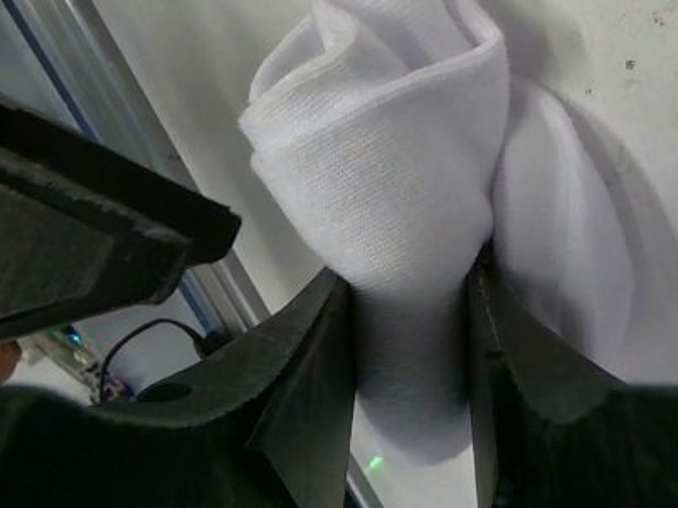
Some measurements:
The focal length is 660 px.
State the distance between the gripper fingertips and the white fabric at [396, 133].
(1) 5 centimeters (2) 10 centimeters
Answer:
1
